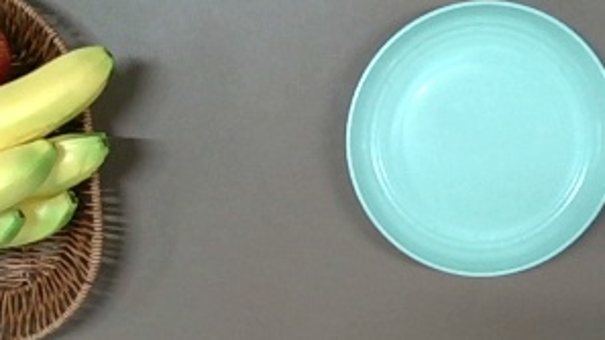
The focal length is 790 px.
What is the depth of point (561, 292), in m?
0.62
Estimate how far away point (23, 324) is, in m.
0.62
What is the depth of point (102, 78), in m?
0.54
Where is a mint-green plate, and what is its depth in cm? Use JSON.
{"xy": [483, 127], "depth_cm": 59.3}
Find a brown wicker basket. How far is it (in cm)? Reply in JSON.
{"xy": [5, 300], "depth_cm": 62.8}
